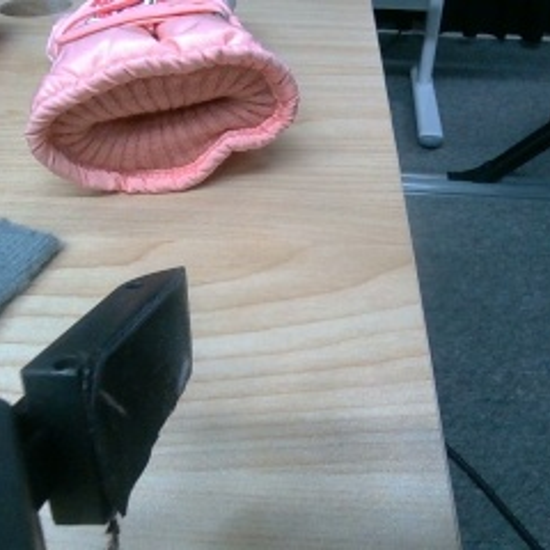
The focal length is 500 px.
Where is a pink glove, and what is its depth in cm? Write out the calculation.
Position in the image: (163, 95)
Opposite edges: (35, 96), (296, 96)
Size in the image = 296 - 35 = 261 px
Physical size ~ 9.2 cm
Depth = focal length * physical size / size in the image = 500 * 9.2 / 261 = 17.6 cm
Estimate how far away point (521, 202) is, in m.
1.22
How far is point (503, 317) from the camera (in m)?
0.95
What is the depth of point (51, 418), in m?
0.06
